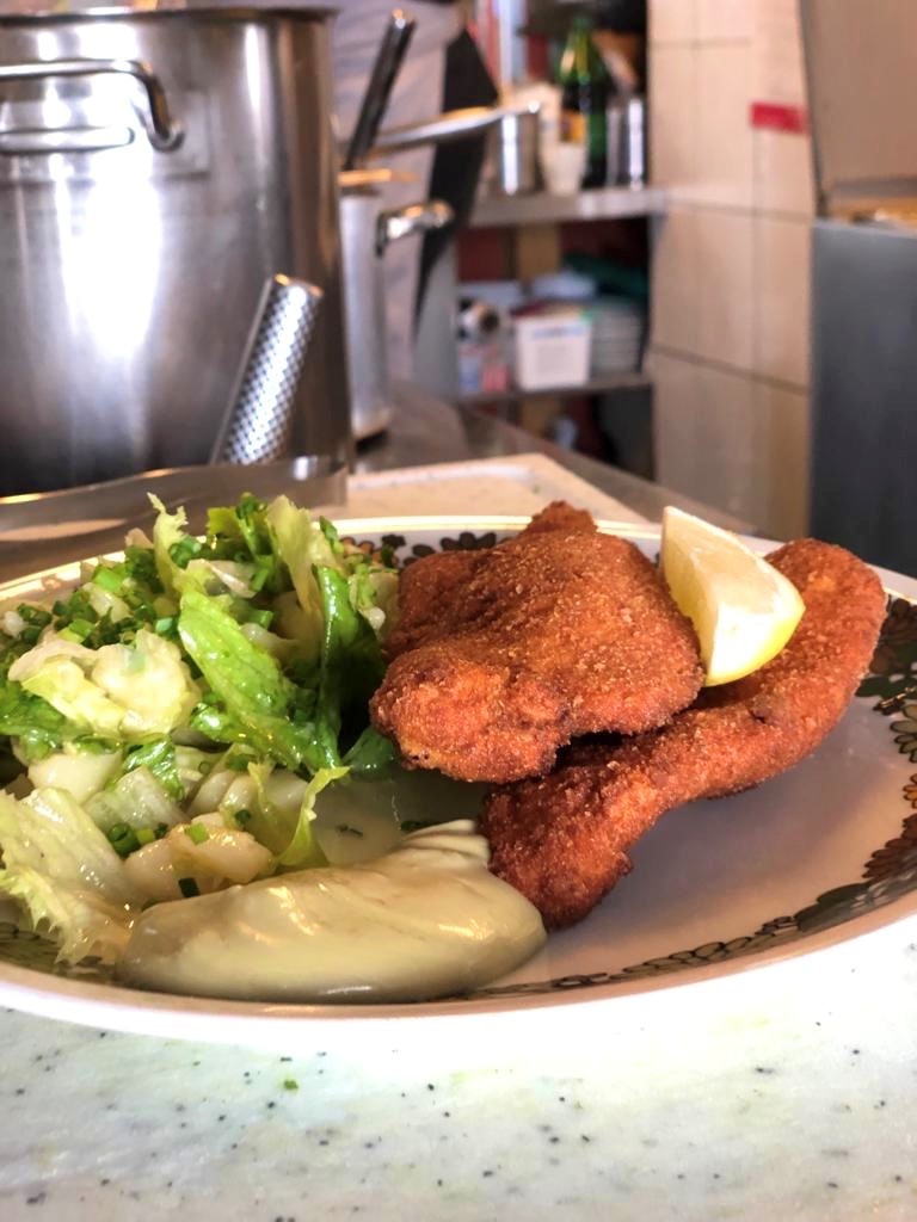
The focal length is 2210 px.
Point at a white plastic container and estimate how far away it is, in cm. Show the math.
Location: (552, 350)
Edges: (515, 375), (591, 322)
Size in the image = √((591 - 515)² + (375 - 322)²) = 93 px
Actual size ≈ 14.6 cm
Distance from the camera = focal length × actual size / size in the image = 2210 × 14.6 / 93 = 346.9 cm
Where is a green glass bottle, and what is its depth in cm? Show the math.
Location: (586, 99)
Edges: (576, 17), (595, 186)
Size in the image = √((595 - 576)² + (186 - 17)²) = 170 px
Actual size ≈ 26.7 cm
Distance from the camera = focal length × actual size / size in the image = 2210 × 26.7 / 170 = 347.1 cm
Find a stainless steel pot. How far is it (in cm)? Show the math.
Location: (370, 295)
Edges: (361, 439), (377, 192)
Size in the image = √((377 - 361)² + (439 - 192)²) = 248 px
Actual size ≈ 22.6 cm
Distance from the camera = focal length × actual size / size in the image = 2210 × 22.6 / 248 = 201.4 cm
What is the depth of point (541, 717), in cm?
116.6
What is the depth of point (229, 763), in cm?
121.3
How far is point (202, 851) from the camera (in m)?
1.15
